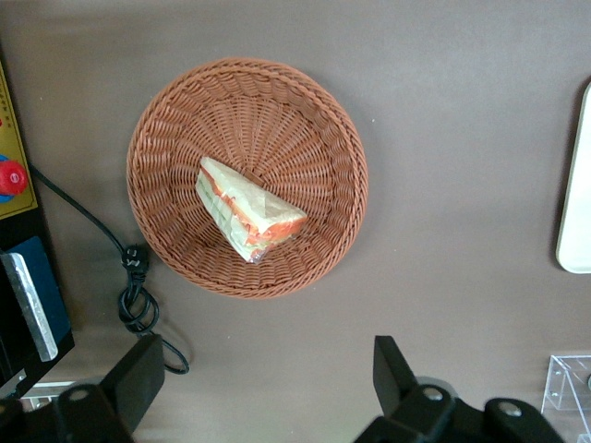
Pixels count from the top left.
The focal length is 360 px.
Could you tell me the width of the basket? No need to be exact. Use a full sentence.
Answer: The true width of the basket is 11 in.
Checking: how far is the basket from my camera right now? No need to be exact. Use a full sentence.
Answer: The basket has a depth from the camera of 18 in.
